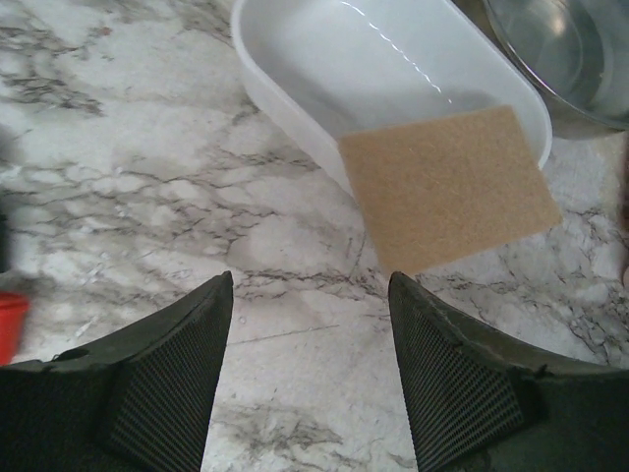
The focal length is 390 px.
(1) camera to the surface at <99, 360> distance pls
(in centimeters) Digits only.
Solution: 7.2
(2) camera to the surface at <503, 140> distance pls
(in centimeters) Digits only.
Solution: 28.3
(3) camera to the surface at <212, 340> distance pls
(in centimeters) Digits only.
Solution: 12.3
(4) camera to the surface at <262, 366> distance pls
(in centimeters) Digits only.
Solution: 28.8
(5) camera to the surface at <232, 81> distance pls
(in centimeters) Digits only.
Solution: 31.8
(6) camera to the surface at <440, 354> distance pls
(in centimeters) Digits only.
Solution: 8.9
